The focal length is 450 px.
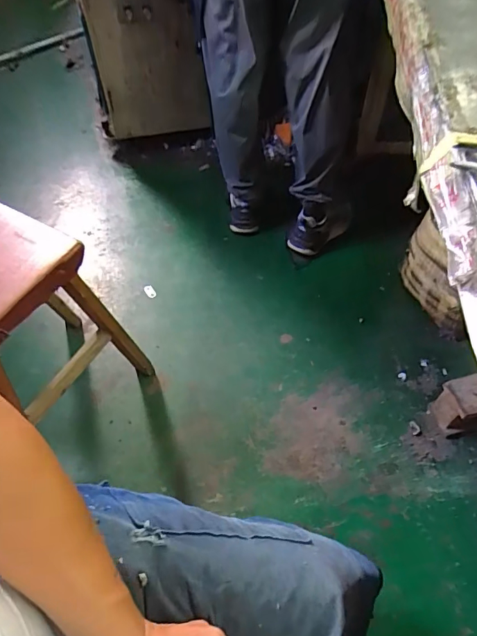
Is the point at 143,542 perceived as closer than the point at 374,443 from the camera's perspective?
Yes

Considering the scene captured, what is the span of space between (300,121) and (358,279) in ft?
1.524

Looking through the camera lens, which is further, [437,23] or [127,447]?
[127,447]

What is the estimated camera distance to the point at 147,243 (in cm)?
150.8

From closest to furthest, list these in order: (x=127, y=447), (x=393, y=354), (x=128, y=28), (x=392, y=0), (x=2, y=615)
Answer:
(x=2, y=615) < (x=392, y=0) < (x=127, y=447) < (x=393, y=354) < (x=128, y=28)

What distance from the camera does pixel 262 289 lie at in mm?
1373

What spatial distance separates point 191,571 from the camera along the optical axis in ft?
1.284

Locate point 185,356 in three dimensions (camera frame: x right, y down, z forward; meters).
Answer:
(-0.144, 0.117, 1.210)

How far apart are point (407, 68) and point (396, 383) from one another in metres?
0.706

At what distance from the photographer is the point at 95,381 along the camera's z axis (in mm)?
1145

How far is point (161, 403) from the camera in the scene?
1.111 m

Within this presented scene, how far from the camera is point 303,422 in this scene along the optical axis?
1.086 meters

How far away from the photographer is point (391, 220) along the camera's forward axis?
1.520 metres

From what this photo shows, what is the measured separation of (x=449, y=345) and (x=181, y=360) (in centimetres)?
73.5

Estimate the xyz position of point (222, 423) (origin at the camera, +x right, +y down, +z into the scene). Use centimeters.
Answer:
(-3.9, 27.1, 108.0)

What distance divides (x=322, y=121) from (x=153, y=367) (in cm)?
76.5

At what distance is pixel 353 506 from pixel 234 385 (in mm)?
414

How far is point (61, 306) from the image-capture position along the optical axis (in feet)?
3.963

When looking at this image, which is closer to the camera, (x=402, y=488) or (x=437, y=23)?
(x=437, y=23)

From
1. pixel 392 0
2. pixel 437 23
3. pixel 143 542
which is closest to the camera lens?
pixel 143 542

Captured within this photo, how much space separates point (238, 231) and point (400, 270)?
521 millimetres

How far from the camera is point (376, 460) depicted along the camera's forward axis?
1.025 metres

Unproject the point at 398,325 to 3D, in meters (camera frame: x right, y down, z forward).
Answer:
(0.457, 0.037, 1.294)
